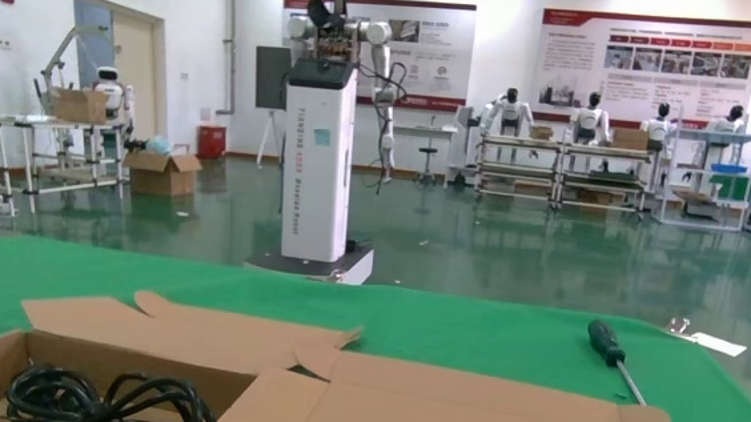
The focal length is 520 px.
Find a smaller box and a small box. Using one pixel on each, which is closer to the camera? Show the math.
Smaller box: pixel (168, 176), depth ≈ 507.9 cm
Small box: pixel (626, 137), depth ≈ 592.4 cm
Comparison: 507.9 < 592.4
Closer: smaller box
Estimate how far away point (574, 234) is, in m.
4.944
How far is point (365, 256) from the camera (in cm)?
279.0
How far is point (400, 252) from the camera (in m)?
3.947
